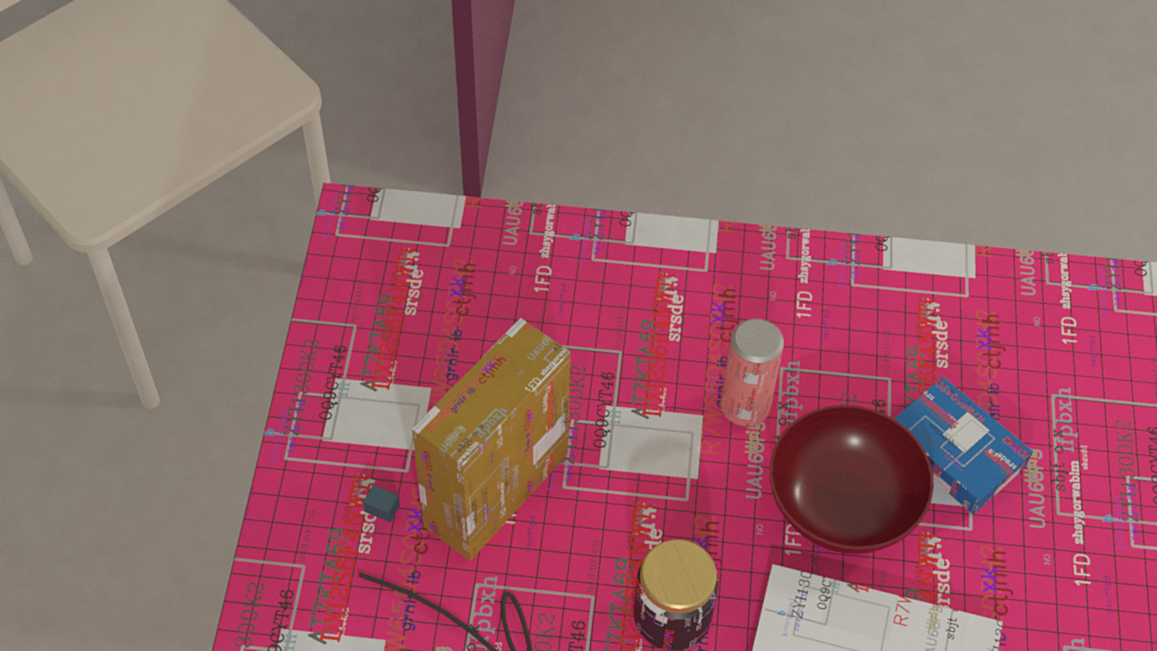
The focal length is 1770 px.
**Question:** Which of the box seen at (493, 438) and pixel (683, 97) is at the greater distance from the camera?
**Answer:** pixel (683, 97)

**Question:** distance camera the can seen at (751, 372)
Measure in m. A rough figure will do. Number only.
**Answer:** 1.8

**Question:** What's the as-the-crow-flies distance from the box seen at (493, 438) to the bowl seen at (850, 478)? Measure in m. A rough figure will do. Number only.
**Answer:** 0.4

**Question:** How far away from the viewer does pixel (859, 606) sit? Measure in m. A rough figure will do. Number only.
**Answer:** 1.7

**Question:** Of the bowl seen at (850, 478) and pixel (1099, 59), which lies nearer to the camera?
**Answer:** bowl seen at (850, 478)

